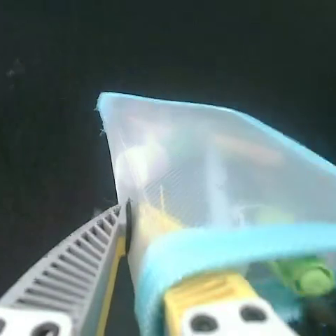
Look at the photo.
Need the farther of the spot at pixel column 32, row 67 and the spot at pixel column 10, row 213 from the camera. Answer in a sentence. The spot at pixel column 32, row 67, it's more distant.
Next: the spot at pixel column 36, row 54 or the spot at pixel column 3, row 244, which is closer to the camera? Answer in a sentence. The spot at pixel column 3, row 244 sits closer.
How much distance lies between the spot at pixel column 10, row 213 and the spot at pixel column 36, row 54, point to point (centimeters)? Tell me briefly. Roughly 22 cm.
